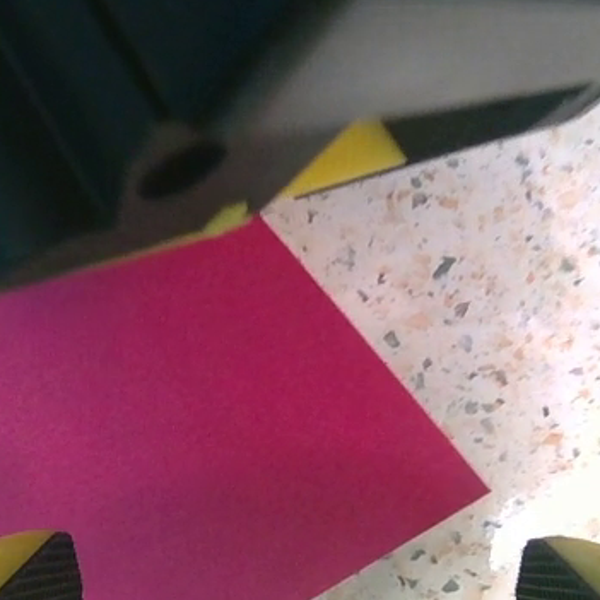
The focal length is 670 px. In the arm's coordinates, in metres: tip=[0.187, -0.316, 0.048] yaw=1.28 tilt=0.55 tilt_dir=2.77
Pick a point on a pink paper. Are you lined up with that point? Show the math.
Pink paper: pixel (180, 409)
Going straight down, the gripper lands at: (289, 511)
Error right in the picture: about -0.022 m
Error up in the picture: about 0.020 m
Picture right, in the arm's axes = (cos(yaw), sin(yaw)) = (cos(1.28), sin(1.28)) = (0.287, 0.958)
Picture up, in the arm's axes = (-sin(yaw), cos(yaw)) = (-0.958, 0.287)
Move = error right * picture right + error up * picture up = -0.022 * (0.287, 0.958) + 0.020 * (-0.958, 0.287) = (-0.025, -0.015) m
New position = tip + move = (0.187, -0.316) + (-0.025, -0.015) = (0.162, -0.331) m
Length of the move = sqrt((-0.025)^2 + (-0.015)^2) = 0.029 m
Lined up (within 0.02 m)? 0.029 >= 0.02, so no
